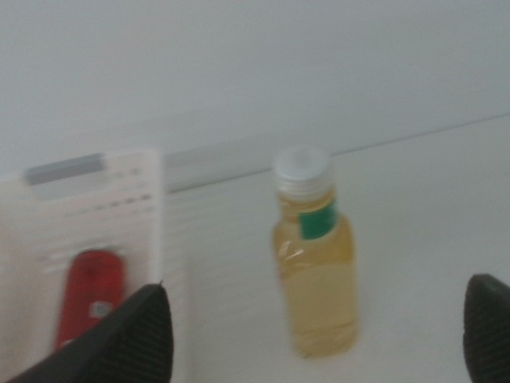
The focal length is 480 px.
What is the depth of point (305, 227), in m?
0.312
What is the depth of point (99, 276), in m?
0.475
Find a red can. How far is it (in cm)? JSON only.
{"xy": [88, 300], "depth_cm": 44.9}
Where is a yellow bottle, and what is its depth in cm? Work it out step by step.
Position in the image: (316, 270)
Edges: (276, 257), (354, 244)
Size in the image = √((354 − 276)² + (257 − 244)²) = 79 px
True size ≈ 5.8 cm
Depth = focal length × true size / size in the image = 480 × 5.8 / 79 = 35.2 cm
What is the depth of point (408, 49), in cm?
55.6
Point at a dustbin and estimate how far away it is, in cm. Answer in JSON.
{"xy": [121, 202], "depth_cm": 48.1}
